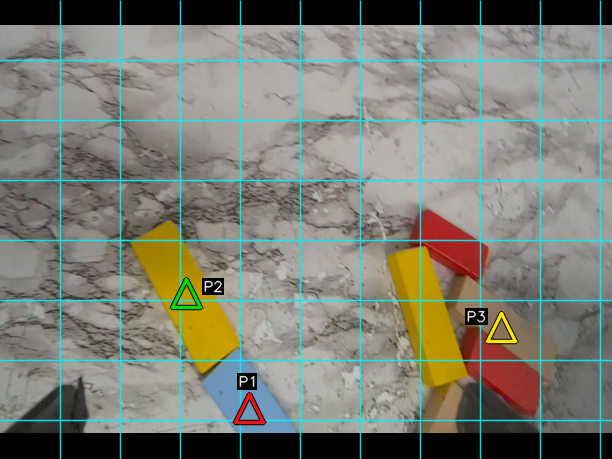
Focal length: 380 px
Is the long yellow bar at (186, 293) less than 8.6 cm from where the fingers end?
No.
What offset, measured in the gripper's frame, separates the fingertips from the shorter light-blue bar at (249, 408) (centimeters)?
0.8 cm left, then 13.1 cm down, then 8.7 cm forward.
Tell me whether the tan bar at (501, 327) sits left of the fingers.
No.
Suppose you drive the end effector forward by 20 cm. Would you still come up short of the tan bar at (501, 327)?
No.
